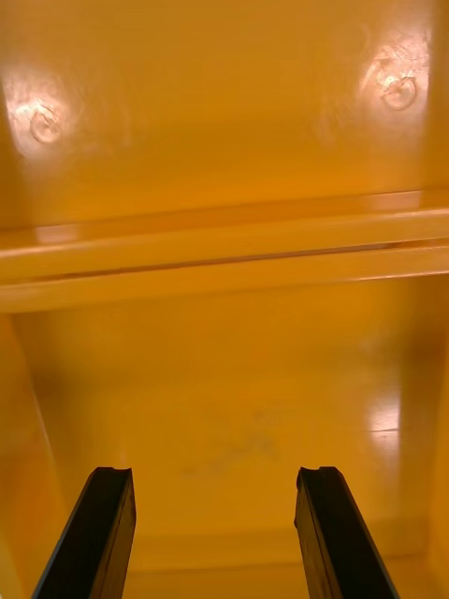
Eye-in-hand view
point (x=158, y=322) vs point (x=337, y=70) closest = point (x=337, y=70)
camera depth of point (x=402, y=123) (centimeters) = 21.9
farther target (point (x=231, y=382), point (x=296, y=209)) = point (x=231, y=382)
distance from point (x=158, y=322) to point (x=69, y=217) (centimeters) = 8.9
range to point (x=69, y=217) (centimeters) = 23.2
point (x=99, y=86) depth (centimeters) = 21.0
